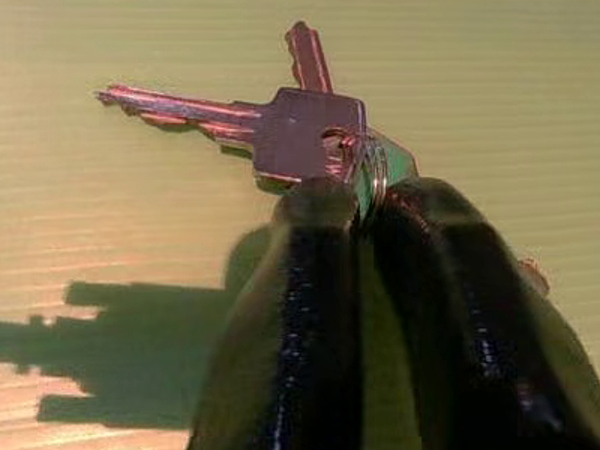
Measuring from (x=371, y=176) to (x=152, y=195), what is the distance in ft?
0.134

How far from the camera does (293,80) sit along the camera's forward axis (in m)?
0.122

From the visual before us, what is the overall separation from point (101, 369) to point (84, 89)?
52 millimetres

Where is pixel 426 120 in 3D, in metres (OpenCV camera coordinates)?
(0.026, -0.022, 0.123)

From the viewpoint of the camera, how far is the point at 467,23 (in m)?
0.137

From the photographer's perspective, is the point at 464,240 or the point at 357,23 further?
the point at 357,23

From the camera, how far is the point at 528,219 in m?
0.118

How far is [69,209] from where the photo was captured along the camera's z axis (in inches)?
4.19

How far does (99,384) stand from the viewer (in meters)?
0.099

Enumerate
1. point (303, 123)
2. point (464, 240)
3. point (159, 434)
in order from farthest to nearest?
point (303, 123) → point (159, 434) → point (464, 240)

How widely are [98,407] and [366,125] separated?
69mm

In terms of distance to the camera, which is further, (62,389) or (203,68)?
(203,68)

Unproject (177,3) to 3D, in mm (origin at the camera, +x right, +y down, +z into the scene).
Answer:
(-26, -47, 127)

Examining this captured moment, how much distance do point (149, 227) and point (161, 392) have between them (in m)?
0.027

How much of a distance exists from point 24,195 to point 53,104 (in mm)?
19

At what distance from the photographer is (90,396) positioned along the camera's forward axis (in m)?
0.098

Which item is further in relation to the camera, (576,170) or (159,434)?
(576,170)

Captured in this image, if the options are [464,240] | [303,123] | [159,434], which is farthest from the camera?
[303,123]

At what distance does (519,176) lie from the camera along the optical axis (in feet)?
0.400

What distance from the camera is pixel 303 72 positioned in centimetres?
12.3

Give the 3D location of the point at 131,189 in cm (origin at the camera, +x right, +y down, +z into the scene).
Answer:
(-3.0, -0.6, 10.9)

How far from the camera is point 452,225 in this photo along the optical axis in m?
0.078
